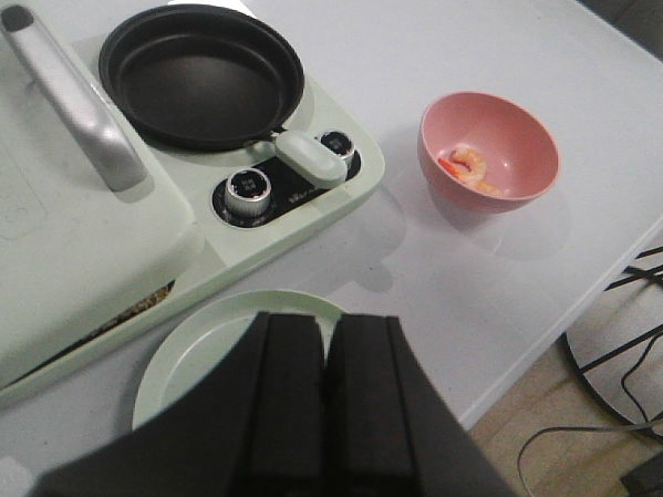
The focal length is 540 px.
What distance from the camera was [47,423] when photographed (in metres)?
0.360

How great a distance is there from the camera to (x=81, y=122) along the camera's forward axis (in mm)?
293

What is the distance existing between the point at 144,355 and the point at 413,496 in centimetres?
35.8

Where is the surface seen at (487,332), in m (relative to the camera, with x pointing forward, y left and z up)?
(0.465, -0.132, -0.071)

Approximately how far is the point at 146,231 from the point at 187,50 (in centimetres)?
24.6

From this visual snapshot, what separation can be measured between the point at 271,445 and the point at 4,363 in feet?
0.882

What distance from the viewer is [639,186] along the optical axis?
1.968 feet

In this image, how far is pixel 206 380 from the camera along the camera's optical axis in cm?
8.8

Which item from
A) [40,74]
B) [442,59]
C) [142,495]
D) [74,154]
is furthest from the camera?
[442,59]

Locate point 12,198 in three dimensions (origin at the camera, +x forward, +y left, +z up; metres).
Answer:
(0.310, 0.181, 0.028)

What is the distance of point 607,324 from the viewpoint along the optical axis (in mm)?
1439

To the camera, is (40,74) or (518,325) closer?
(40,74)

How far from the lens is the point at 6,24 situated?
1.027 feet

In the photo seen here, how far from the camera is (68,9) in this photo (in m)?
0.554

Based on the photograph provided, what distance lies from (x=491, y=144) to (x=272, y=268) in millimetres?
266

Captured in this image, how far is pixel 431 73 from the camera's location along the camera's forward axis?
0.628 meters

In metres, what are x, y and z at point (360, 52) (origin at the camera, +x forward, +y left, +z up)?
(0.621, -0.033, 0.225)

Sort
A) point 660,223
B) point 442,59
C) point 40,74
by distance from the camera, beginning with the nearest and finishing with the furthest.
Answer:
point 40,74 < point 660,223 < point 442,59

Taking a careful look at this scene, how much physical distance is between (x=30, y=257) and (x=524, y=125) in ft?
1.459

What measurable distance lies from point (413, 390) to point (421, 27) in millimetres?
659

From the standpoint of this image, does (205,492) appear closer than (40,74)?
Yes

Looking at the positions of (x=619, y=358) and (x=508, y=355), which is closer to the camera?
(x=508, y=355)

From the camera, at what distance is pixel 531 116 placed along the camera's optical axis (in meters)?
0.532
